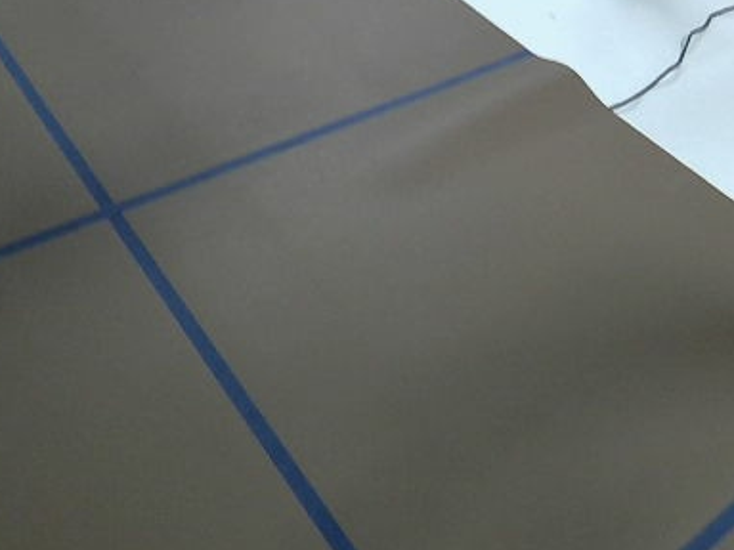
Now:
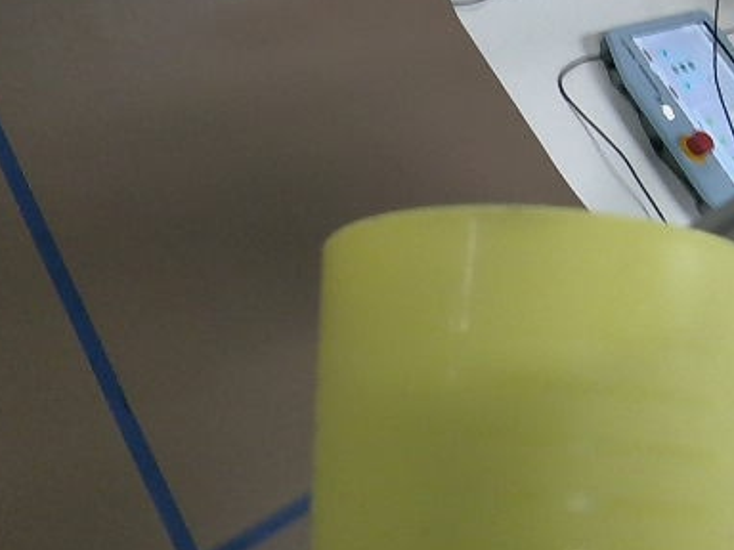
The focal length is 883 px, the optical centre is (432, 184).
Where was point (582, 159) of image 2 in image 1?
out of view
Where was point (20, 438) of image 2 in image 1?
out of view
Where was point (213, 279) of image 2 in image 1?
[423, 417]
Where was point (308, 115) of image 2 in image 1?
[482, 237]
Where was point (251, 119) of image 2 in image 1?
[426, 255]
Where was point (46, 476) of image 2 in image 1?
out of view
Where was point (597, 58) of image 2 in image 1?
out of view
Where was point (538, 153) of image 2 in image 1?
out of view
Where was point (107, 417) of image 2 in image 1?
out of view
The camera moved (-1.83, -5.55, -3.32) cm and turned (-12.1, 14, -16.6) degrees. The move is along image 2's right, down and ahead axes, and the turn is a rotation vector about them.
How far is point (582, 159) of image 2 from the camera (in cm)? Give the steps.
Same point in image 1: out of view, so can't triangulate
Depth ≈ 92.4 cm
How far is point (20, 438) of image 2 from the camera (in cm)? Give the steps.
Same point in image 1: out of view, so can't triangulate
Depth ≈ 44.6 cm
